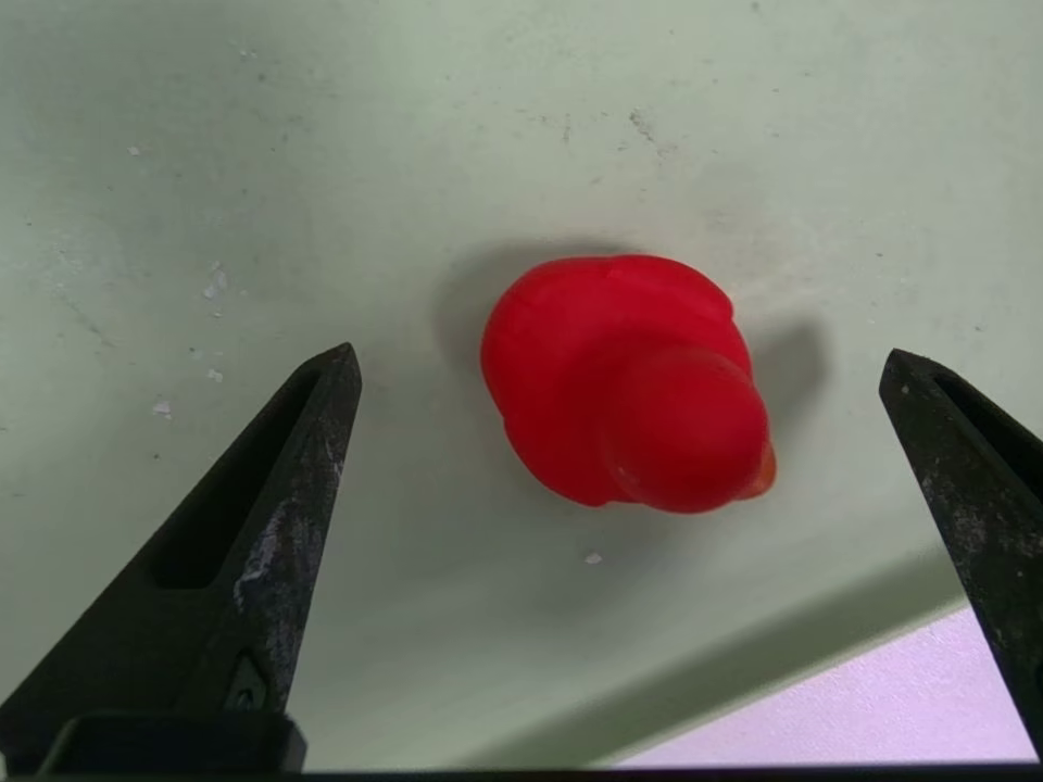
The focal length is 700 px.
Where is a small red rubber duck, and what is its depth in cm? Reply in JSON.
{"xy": [616, 354], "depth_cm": 11.5}
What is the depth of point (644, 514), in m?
0.15
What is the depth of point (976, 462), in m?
0.09
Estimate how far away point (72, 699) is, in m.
0.06
